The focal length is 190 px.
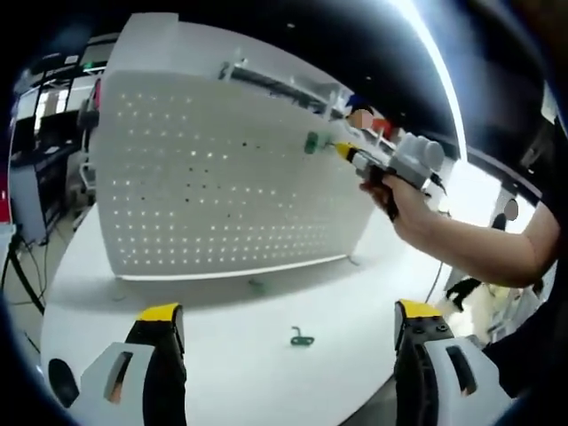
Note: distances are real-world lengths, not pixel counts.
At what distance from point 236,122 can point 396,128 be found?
16.538 feet

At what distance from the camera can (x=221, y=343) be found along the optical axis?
24.8cm

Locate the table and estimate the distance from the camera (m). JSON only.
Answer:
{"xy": [266, 355], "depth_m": 0.251}

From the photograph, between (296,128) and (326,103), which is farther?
(326,103)

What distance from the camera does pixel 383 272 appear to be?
60.7cm

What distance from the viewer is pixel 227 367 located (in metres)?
0.209

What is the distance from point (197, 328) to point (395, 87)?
12.574 ft

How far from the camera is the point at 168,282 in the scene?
31.4cm

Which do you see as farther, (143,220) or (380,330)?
(380,330)

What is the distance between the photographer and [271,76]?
182.9 centimetres

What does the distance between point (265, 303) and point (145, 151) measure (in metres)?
0.353

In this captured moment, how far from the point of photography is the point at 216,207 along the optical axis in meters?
0.309

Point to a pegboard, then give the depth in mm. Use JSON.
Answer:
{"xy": [222, 178], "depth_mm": 289}

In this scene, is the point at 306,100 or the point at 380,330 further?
the point at 306,100

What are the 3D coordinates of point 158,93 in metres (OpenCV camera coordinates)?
(-0.176, -0.170, 0.171)

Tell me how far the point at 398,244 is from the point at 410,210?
2.819 feet

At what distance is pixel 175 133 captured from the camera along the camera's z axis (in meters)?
0.215

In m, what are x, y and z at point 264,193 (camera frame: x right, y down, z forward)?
(-0.043, -0.044, 0.346)

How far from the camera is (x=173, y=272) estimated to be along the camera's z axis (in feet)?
1.051
